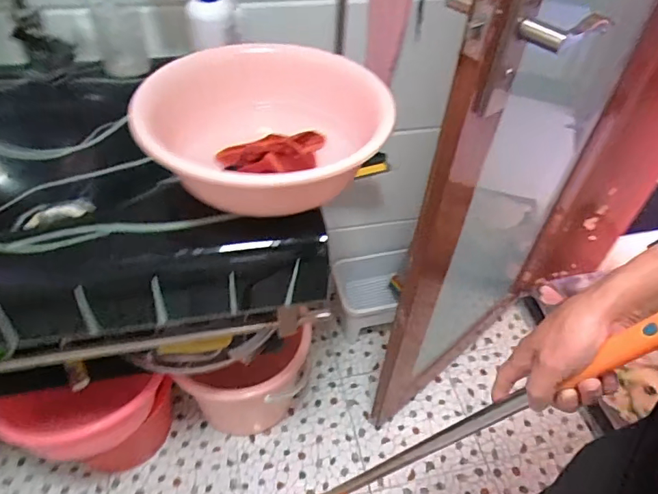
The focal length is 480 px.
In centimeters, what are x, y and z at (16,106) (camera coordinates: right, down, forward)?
(-51.6, -23.2, 78.6)

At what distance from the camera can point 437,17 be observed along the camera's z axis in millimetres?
942

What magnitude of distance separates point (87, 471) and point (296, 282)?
0.851 m

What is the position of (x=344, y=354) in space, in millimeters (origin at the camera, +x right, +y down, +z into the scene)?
(44, 311, 1375)

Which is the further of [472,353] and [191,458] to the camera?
[472,353]

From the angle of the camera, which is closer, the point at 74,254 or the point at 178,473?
the point at 74,254

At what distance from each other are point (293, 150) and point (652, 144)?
98.3 centimetres

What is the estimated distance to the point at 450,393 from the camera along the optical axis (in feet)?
4.268

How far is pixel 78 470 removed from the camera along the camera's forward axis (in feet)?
3.607

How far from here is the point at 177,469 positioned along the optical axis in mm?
1127

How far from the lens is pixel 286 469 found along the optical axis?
3.765 feet

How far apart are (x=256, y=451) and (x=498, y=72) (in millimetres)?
1018

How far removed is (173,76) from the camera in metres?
0.617

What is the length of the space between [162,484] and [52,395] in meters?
0.362

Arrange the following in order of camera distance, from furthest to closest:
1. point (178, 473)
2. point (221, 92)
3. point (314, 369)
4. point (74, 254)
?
point (314, 369)
point (178, 473)
point (221, 92)
point (74, 254)

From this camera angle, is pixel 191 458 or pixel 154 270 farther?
pixel 191 458

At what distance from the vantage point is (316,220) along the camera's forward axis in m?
0.609

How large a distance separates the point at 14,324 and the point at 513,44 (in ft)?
2.112

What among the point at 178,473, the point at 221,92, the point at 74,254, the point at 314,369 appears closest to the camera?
the point at 74,254

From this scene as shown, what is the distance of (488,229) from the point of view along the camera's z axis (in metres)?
1.663

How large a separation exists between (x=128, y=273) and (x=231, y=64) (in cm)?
33.1

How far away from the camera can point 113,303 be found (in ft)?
1.901

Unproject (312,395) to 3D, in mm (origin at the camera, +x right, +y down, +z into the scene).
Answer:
(-43, 396, 1275)
